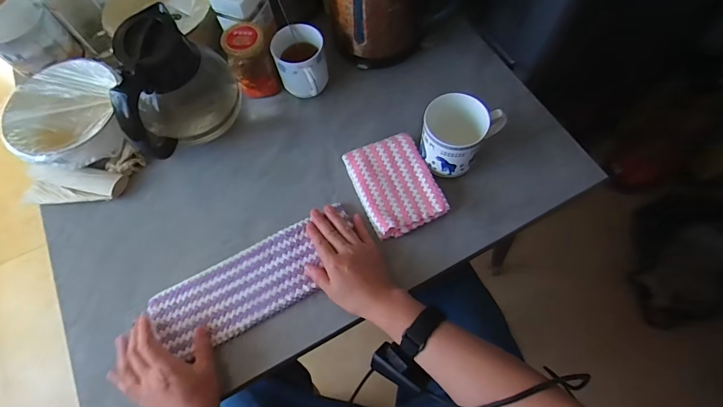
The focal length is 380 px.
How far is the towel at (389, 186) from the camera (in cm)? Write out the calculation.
Endpoints: (372, 142), (416, 228)
Real span ≈ 14.1 cm
Span in the image = sqrt((416 - 372)^2 + (228 - 142)^2) = 97 px
Distance = focal length * real span / span in the image = 380 * 14.1 / 97 = 55.2 cm
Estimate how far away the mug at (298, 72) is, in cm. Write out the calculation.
Endpoints: (299, 23), (299, 98)
Real span ≈ 12.0 cm
Span in the image = 98 - 23 = 75 px
Distance = focal length * real span / span in the image = 380 * 12.0 / 75 = 60.8 cm
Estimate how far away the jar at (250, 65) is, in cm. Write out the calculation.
Endpoints: (237, 23), (262, 97)
Real span ≈ 12.6 cm
Span in the image = sqrt((262 - 237)^2 + (97 - 23)^2) = 78 px
Distance = focal length * real span / span in the image = 380 * 12.6 / 78 = 61.4 cm
